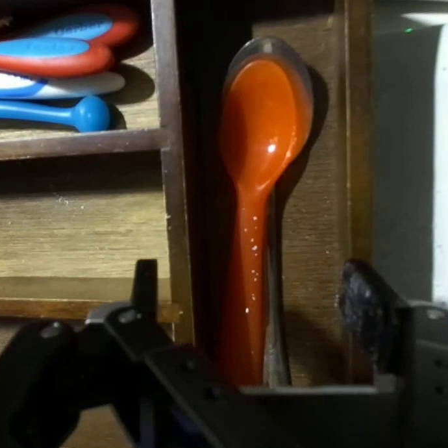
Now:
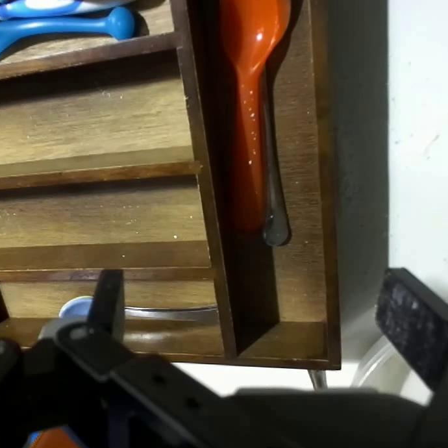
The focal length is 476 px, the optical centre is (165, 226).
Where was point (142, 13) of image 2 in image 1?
[121, 108]
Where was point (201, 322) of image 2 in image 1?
out of view
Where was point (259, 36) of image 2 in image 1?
[271, 148]
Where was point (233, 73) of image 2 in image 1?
[232, 192]
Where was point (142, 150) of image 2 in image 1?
[102, 279]
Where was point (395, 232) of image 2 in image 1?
hidden
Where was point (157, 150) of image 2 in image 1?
[122, 281]
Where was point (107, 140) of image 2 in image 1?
[57, 260]
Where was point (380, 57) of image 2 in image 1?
[424, 191]
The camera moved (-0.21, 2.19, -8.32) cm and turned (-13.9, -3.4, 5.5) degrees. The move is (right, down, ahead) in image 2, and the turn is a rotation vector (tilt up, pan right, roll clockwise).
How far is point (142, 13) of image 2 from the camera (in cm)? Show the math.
Same point in image 1: (121, 108)
Lens distortion: small
With the camera's turn undone = (121, 108) rotated by (13.9, 3.4, -5.5) degrees = (129, -20)
Disparity in y = -20 - 13 = -33 px
Pixels from centre = -20 - 226 = -246 px
Depth = (focal length · move down - pixels from centre · move ahead) / disparity = (476 · 2.19 - (-246) · (-8.32)) / (-33) = (1042.44 - 2046.72) / (-33) = -1004.28 / (-33) = 30.4 cm
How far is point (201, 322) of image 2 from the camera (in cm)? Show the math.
Same point in image 1: out of view, so can't triangulate
Depth ≈ 36.0 cm
